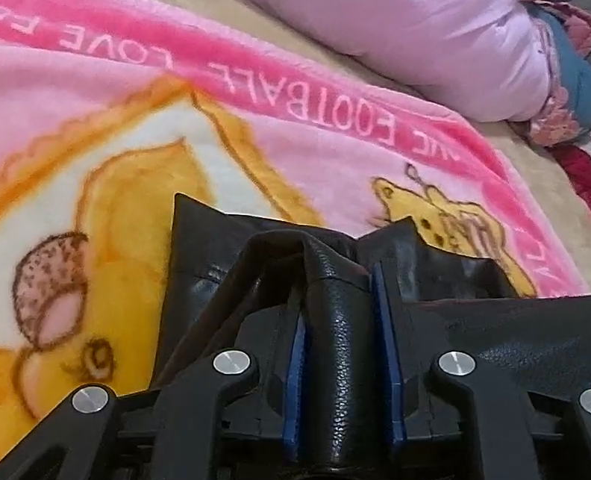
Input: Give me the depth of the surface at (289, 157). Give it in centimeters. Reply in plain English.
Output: Seen from the camera, the surface at (289, 157) lies at a depth of 43.6 centimetres.
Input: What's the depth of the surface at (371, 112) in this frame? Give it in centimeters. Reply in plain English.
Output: The photo places the surface at (371, 112) at a depth of 54.6 centimetres.
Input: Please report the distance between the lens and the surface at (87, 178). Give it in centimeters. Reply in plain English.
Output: Along the camera's viewing axis, the surface at (87, 178) is 29.9 centimetres out.
